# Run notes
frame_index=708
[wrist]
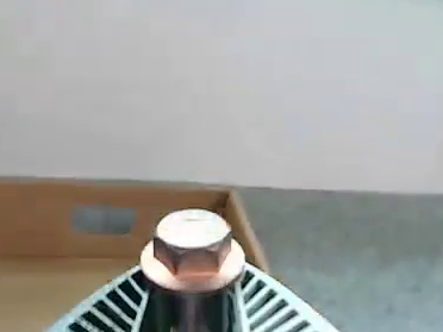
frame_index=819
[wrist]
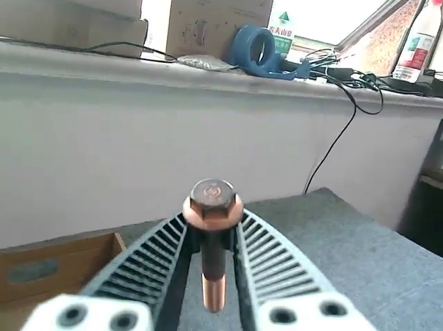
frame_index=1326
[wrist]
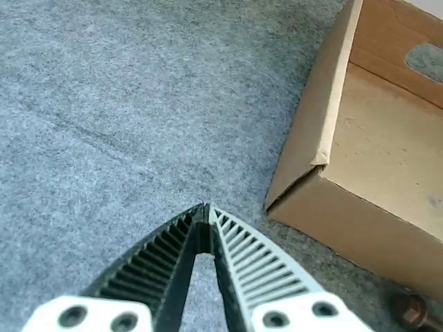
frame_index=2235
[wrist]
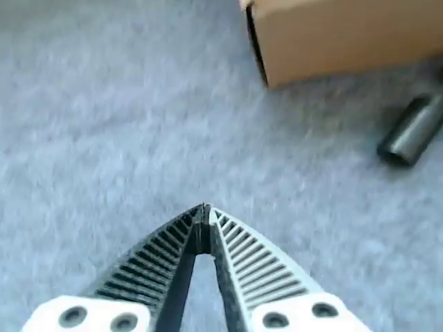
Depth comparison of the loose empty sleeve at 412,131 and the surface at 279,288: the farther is the loose empty sleeve at 412,131.
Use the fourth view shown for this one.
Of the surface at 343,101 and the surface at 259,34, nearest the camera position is the surface at 259,34.
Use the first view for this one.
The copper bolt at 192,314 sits 11.1 cm from the camera.
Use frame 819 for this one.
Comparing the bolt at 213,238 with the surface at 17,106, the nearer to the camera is the bolt at 213,238.
